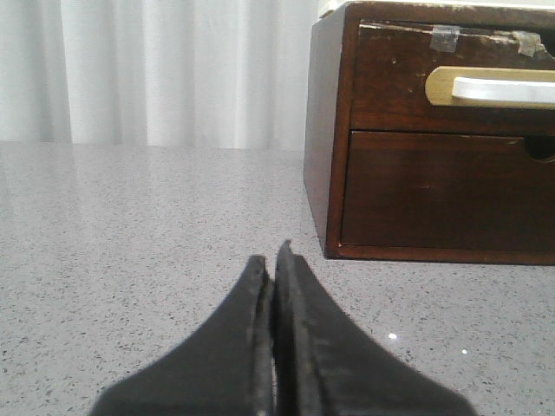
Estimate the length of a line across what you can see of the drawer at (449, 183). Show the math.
True size ~ 10.0 cm
Edges: (447, 248), (451, 134)
Size in the image = sqrt((451 - 447)**2 + (248 - 134)**2) = 114 px
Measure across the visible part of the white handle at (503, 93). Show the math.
True size ~ 1.4 cm
Edges: (503, 102), (504, 81)
Size in the image = sqrt((504 - 503)**2 + (102 - 81)**2) = 21 px
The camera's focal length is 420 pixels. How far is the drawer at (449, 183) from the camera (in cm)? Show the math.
Depth = focal length * true size / size in the image = 420 * 10.0 / 114 = 36.8 cm
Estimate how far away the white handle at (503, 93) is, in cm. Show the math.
Depth = focal length * true size / size in the image = 420 * 1.4 / 21 = 28.0 cm
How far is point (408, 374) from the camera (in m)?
0.064
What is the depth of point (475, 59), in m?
0.324
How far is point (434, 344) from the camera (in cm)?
27.2
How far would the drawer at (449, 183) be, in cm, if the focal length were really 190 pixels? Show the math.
Depth = focal length * true size / size in the image = 190 * 10.0 / 114 = 16.7 cm
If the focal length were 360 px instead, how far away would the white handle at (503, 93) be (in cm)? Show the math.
Depth = focal length * true size / size in the image = 360 * 1.4 / 21 = 24.0 cm
